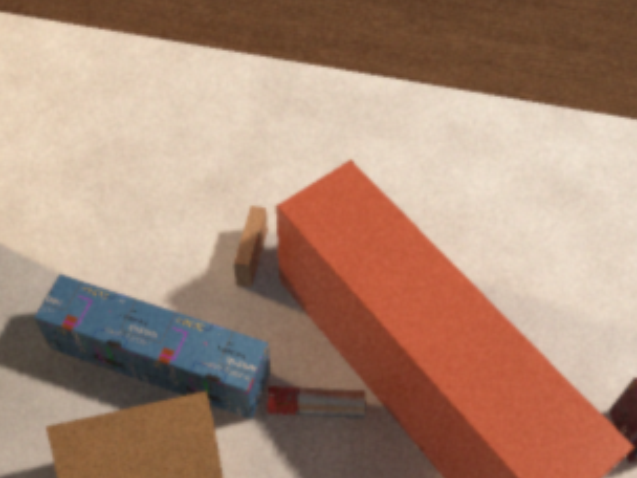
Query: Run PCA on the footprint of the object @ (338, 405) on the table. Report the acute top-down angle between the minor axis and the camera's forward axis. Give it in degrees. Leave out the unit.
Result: 2
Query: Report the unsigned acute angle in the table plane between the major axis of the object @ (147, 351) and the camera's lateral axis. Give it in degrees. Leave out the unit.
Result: 19
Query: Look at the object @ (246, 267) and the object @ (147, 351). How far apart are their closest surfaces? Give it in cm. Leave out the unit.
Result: 6
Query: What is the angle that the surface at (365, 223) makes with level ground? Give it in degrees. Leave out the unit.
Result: 0
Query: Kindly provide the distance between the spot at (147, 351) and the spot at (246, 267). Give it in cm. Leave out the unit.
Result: 10
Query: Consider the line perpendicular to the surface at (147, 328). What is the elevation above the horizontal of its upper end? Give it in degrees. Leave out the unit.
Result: 90
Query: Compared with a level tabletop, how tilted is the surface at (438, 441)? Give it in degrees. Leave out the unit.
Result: 90
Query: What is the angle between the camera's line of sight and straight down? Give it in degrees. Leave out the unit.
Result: 32
